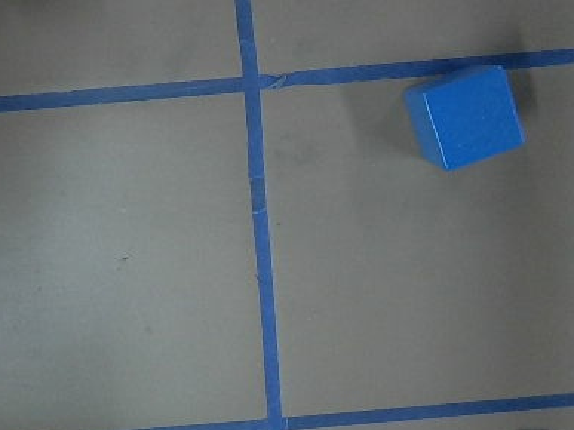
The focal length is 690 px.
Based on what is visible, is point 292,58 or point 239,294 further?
point 239,294

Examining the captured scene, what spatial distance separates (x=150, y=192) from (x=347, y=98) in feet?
0.475

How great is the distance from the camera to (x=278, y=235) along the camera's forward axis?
467 mm

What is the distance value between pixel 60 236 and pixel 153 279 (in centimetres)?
6.9

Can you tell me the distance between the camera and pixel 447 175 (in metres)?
0.466

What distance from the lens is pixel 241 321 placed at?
47.7 cm

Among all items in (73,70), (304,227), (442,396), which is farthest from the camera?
(442,396)

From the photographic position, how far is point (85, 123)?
1.450ft

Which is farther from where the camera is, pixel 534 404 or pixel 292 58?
pixel 534 404

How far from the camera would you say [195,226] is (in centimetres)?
46.1

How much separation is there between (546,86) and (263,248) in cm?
21.6

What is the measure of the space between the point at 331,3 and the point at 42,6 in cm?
18.4

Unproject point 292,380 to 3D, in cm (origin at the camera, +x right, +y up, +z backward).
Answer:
(0.4, -11.7, -48.9)

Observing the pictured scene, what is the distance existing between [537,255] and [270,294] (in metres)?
0.186

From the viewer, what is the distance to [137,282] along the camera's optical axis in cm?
46.7

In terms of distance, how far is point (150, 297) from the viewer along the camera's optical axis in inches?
18.48

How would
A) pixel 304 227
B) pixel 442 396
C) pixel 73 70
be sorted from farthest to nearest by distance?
1. pixel 442 396
2. pixel 304 227
3. pixel 73 70

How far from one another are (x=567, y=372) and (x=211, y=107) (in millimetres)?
314

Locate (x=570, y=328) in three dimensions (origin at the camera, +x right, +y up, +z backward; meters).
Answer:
(0.199, -0.080, -0.495)

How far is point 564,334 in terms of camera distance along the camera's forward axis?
49.5cm

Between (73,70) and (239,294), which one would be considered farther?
(239,294)

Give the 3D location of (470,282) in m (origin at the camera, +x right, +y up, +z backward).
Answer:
(0.127, -0.047, -0.483)

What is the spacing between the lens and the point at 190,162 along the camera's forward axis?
17.81 inches
